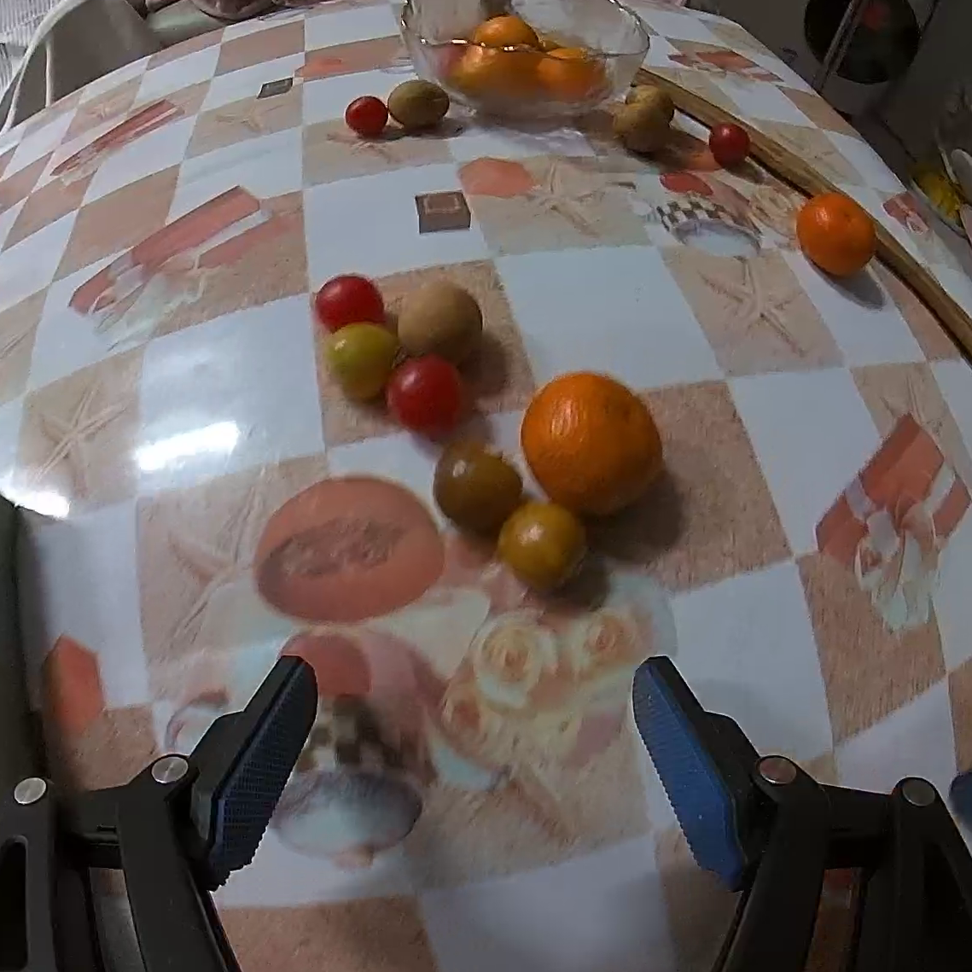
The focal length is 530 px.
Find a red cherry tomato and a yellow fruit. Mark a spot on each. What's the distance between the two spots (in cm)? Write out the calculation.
Red cherry tomato: pixel (423, 386), depth: about 13.7 cm
Yellow fruit: pixel (542, 539), depth: about 12.6 cm
Difference across the image: about 5.0 cm
Depth difference = 13.7 - 12.6 = 1.1 cm
Straight-line distance = sqrt(difference across the image^2 + depth difference^2) = sqrt(5.0^2 + 1.1^2) = 5.1 cm
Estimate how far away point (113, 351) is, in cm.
16.0
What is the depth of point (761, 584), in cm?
14.1
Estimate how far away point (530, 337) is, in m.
0.16
